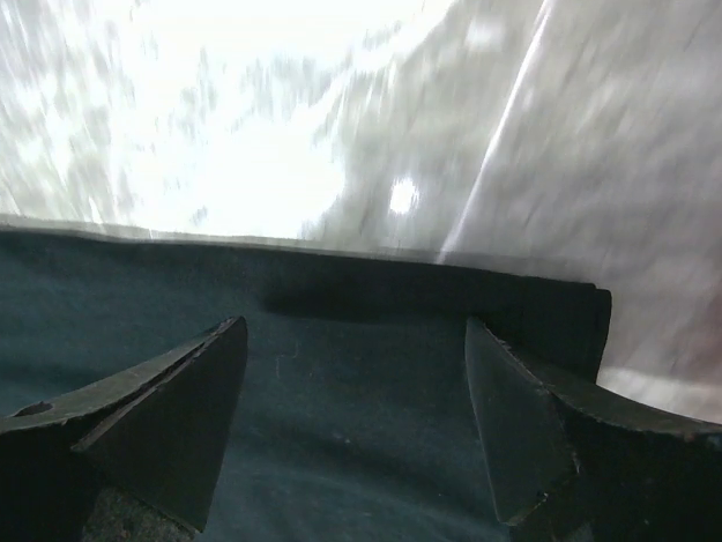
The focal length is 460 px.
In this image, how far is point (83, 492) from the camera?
0.067 meters

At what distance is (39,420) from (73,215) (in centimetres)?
14.0

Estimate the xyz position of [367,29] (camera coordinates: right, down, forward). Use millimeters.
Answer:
(2, -62, 116)

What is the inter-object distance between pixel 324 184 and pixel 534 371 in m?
0.082

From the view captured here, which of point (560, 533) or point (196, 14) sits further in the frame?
point (196, 14)

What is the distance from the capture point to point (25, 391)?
23.9 centimetres

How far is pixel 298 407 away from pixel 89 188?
0.387 ft

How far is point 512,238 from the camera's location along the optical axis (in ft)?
0.428

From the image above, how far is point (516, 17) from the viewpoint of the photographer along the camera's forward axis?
0.344ft

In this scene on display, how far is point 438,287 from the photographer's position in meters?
0.143

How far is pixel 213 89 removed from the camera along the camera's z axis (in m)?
0.138

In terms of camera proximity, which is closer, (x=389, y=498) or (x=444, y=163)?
(x=444, y=163)

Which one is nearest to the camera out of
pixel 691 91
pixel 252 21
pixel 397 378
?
pixel 691 91

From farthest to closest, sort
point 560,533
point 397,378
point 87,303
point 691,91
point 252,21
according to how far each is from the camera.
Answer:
point 87,303 > point 397,378 > point 252,21 > point 691,91 > point 560,533

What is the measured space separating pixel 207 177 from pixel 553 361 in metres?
0.128

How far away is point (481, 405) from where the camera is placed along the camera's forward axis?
0.416 feet

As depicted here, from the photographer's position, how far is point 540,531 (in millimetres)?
83

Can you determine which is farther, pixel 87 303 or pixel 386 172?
pixel 87 303

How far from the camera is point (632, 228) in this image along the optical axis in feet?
0.389

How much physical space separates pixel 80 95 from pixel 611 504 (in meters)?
0.183

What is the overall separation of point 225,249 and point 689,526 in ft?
0.483

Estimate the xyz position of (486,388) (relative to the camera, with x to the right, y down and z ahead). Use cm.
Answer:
(3.4, 3.2, 12.1)

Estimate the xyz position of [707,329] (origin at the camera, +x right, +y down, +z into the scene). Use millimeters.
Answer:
(98, 17, 125)
